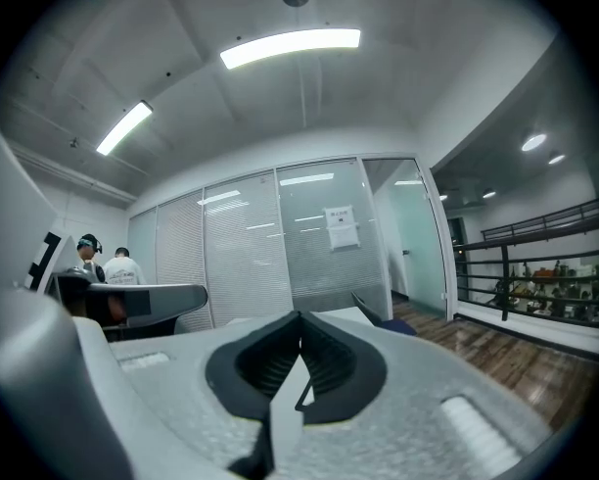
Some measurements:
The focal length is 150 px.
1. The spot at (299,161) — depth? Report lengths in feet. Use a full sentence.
In camera coordinates, the spot at (299,161) has a depth of 6 ft.
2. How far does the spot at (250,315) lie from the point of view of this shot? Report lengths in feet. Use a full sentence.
Looking through the camera, the spot at (250,315) is about 5 ft away.
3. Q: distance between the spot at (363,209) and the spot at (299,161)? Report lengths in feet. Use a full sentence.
In the real scene, the spot at (363,209) and the spot at (299,161) are separated by 3 ft, point to point.
